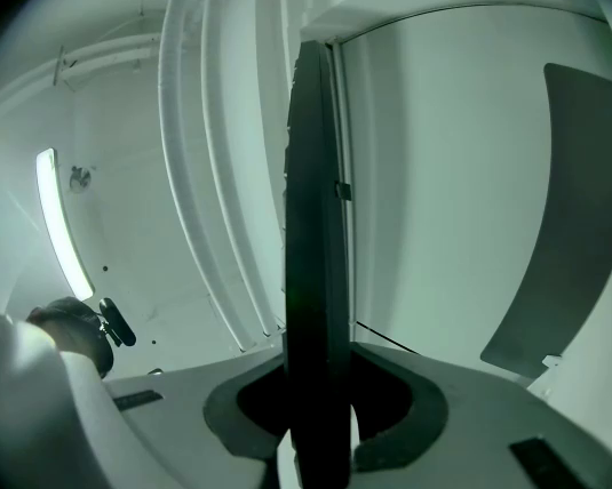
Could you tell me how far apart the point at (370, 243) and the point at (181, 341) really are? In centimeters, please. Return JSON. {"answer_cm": 235.4}
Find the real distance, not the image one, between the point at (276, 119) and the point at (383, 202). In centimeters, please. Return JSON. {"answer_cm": 66.3}
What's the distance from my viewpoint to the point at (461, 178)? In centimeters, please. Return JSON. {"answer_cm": 44.9}
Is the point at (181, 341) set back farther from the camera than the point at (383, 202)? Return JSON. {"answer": true}
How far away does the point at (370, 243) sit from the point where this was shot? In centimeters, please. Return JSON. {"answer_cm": 88.0}
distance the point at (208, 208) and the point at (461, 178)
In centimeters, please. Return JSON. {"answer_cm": 102.7}
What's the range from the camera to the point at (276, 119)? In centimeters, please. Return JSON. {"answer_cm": 76.6}
